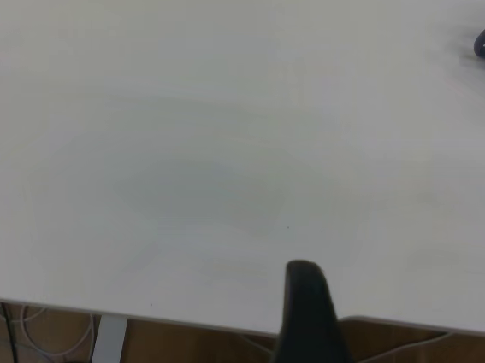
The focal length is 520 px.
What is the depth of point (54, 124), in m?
0.520
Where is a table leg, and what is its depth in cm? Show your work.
Pixel: (110, 342)
Opposite edges: (96, 341), (122, 346)
Span in the image = sqrt((122 - 96)^2 + (346 - 341)^2) = 26 px
Real span ≈ 6.4 cm
Depth = focal length * real span / span in the image = 520 * 6.4 / 26 = 128.0 cm
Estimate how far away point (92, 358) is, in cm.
124.7
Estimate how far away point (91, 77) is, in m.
0.545
